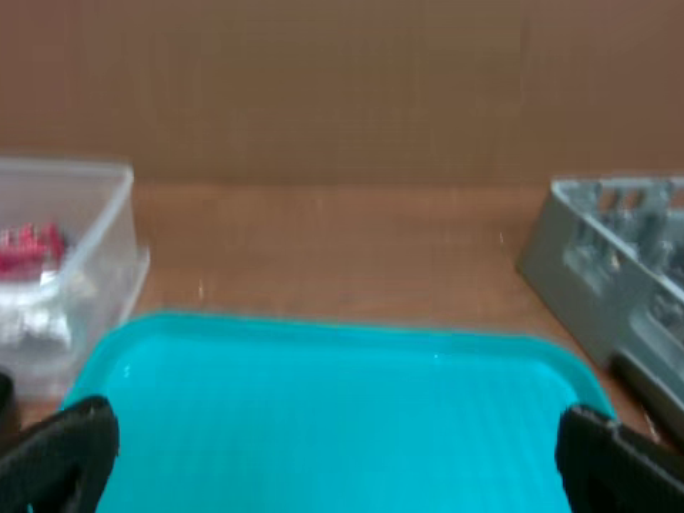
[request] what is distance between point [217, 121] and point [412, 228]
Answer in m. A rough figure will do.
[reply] 0.29 m
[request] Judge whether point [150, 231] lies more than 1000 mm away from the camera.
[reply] no
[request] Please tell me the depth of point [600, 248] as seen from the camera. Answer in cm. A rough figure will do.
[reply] 42 cm or so.
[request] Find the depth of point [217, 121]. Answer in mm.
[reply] The camera is 610 mm from point [217, 121].
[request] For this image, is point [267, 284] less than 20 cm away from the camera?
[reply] no
